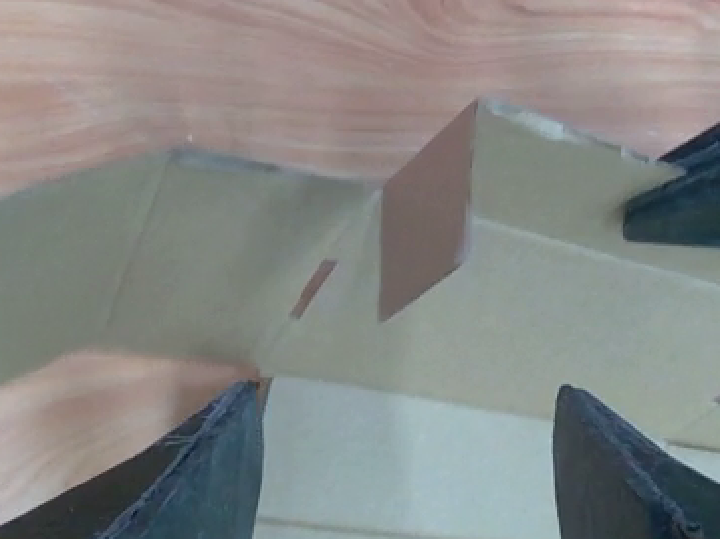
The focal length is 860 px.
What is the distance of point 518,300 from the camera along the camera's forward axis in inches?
10.05

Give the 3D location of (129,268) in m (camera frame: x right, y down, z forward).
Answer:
(-0.063, 0.000, 0.242)

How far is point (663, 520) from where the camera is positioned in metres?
0.087

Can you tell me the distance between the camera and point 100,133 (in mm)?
296

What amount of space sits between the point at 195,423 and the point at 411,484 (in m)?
0.191

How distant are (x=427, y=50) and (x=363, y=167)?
60 millimetres

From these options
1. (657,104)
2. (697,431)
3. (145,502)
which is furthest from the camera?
(657,104)

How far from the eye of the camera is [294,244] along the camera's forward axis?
9.28 inches

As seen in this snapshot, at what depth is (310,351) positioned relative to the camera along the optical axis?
0.283 m

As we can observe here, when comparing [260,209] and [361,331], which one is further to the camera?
[361,331]

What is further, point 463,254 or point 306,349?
point 306,349

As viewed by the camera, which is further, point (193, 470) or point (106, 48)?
point (106, 48)

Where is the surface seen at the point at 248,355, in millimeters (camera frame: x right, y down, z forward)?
(-37, 29, 289)

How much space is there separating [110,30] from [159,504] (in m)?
0.246

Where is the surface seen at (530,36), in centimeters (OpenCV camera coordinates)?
(7.4, -10.0, 37.1)

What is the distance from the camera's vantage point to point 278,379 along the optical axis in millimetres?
294

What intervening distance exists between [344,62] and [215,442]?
24.4 cm

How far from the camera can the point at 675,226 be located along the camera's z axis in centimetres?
21.0

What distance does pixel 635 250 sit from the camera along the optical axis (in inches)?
9.18

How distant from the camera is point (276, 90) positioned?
1.057 feet

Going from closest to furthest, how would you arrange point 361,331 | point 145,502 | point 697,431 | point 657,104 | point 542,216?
point 145,502 < point 542,216 < point 361,331 < point 697,431 < point 657,104

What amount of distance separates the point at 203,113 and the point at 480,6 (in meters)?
0.132

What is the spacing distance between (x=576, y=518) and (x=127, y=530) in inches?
2.70
